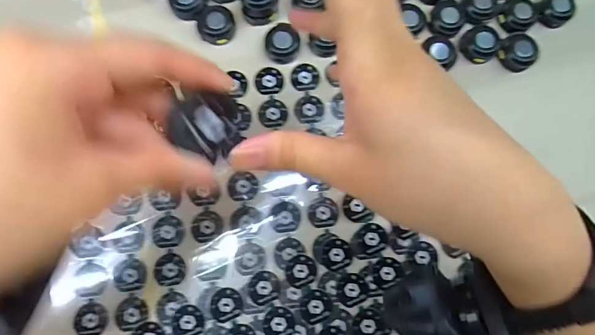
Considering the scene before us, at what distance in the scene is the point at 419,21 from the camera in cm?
29.5

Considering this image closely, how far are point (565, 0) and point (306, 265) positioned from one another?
30.5cm

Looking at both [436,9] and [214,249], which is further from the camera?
[436,9]

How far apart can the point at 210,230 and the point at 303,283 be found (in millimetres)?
79

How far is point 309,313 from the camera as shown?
264 mm

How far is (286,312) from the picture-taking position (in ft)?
0.86

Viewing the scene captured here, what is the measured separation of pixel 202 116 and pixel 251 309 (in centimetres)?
16.8

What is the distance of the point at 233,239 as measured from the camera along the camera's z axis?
0.27 meters

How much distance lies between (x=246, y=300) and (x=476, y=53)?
26.5cm

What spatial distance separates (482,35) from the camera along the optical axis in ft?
0.96

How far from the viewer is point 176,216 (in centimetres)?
27.5

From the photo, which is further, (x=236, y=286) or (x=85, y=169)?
(x=236, y=286)

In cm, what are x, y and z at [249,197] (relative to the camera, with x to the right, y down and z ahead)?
(-3.7, 2.3, 27.9)

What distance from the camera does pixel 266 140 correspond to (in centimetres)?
14.2

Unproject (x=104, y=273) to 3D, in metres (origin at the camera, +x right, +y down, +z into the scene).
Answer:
(-0.141, 0.078, 0.269)

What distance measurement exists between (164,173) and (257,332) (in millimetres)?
174

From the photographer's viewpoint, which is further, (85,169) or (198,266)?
(198,266)

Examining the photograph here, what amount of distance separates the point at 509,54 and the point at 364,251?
198mm

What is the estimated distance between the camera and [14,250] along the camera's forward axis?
0.11 metres

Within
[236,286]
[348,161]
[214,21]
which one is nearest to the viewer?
[348,161]

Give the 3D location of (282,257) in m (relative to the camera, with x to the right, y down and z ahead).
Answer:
(-0.011, 0.066, 0.271)

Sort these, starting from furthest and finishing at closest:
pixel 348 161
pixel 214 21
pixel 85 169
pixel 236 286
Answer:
pixel 214 21, pixel 236 286, pixel 348 161, pixel 85 169

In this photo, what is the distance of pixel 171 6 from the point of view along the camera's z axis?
0.30 meters
